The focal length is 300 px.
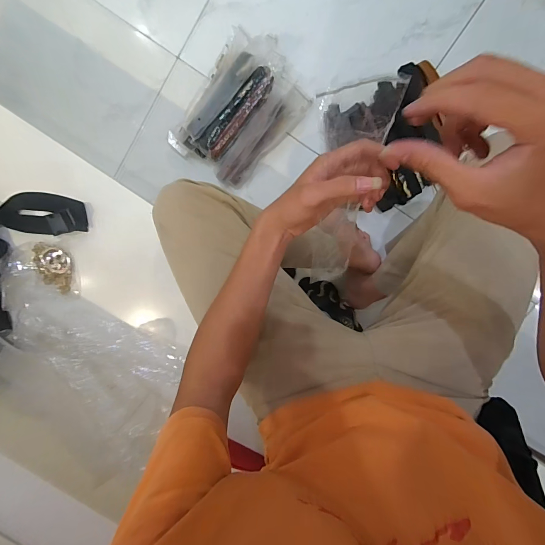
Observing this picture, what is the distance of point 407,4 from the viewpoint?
0.77m

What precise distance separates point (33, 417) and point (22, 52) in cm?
97.6

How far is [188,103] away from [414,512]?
0.94m

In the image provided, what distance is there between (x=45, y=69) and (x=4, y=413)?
0.91 meters

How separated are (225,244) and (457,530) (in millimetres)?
426

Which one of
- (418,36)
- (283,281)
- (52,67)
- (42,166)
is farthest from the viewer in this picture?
(52,67)

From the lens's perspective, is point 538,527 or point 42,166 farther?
point 42,166

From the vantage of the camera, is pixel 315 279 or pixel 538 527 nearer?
pixel 538 527

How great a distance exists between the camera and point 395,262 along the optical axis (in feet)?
2.23

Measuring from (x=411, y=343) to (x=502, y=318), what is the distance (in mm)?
126

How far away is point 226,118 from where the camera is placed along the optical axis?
77.1cm

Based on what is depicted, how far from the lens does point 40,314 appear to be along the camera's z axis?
0.64 meters

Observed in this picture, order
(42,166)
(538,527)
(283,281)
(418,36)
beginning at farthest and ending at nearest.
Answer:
(418,36) > (42,166) > (283,281) > (538,527)

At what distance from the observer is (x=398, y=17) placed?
0.77 m

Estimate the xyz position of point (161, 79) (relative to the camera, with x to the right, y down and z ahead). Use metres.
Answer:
(-0.312, -0.539, 0.849)

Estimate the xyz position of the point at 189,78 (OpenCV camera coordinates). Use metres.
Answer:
(-0.226, -0.529, 0.827)

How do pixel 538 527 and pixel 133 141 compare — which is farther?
pixel 133 141

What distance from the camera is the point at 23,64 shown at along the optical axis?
2.828 ft

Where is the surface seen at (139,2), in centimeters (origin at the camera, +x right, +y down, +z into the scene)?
(-36.9, -74.6, 83.8)

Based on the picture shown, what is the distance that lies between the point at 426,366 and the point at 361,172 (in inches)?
11.41

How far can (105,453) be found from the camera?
59.1 cm

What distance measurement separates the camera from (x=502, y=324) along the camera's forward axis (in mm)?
426

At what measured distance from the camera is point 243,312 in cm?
38.1
